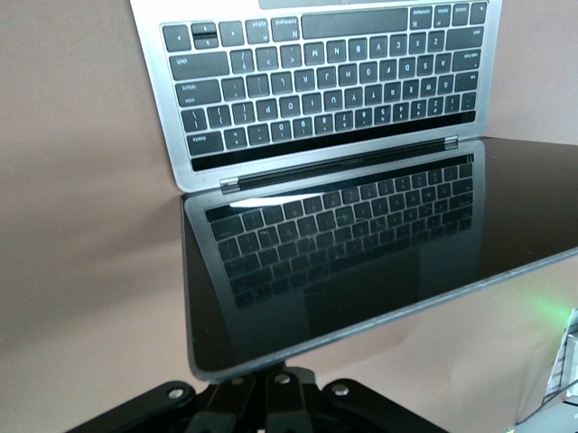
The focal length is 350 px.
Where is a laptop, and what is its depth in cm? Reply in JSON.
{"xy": [323, 121], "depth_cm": 29.5}
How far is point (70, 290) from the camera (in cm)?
28.7
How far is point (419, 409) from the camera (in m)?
0.53
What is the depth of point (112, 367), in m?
0.33
